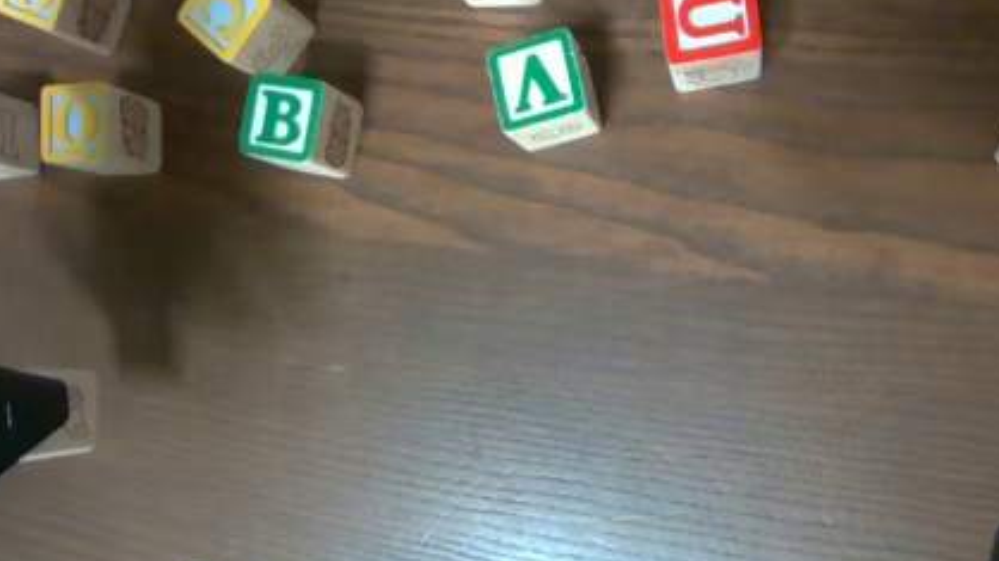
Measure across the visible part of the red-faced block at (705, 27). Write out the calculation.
Actual span ≈ 3.0 cm
Endpoints: (665, 33), (759, 19)
Apparent span = √((759 − 665)² + (33 − 19)²) = 95 px
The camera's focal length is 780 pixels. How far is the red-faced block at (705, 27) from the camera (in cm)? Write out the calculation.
Depth = focal length × actual span ÷ apparent span = 780 × 3.0 ÷ 95 = 24.6 cm
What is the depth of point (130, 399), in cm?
32.7
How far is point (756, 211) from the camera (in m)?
0.273
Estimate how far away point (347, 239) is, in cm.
30.5
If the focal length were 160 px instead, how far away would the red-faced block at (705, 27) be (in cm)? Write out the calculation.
Depth = focal length × actual span ÷ apparent span = 160 × 3.0 ÷ 95 = 5.1 cm
